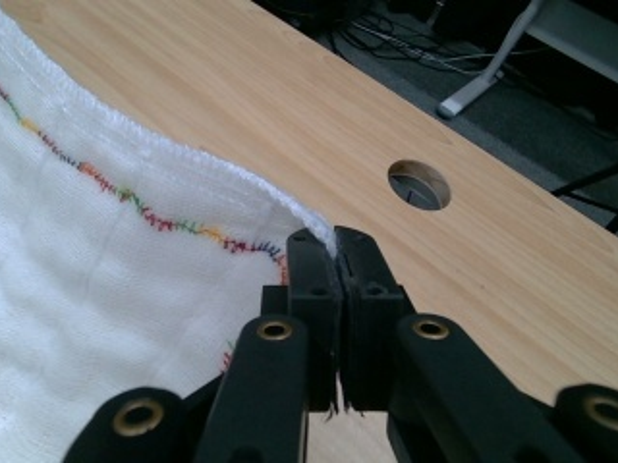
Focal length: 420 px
I want to know how far the point at (x=528, y=354) is from the point at (x=391, y=24). I need it in millimetres.
Answer: 1998 mm
Figure out whether the point at (x=391, y=24) or the point at (x=425, y=236) is nearer the camera.
Answer: the point at (x=425, y=236)
please estimate depth for the point at (x=122, y=336)
I need it in millimetres.
Answer: 166 mm
Using depth, how far is the point at (x=425, y=236) from the point at (x=122, y=336), in millimetres?
Answer: 196 mm
Tell me how far into the scene the point at (x=528, y=354) sits, measured from the camera. I need it in millimetres.
Answer: 248 mm
What's the camera depth reading for the point at (x=481, y=76), in millimetres?
Answer: 1780 mm
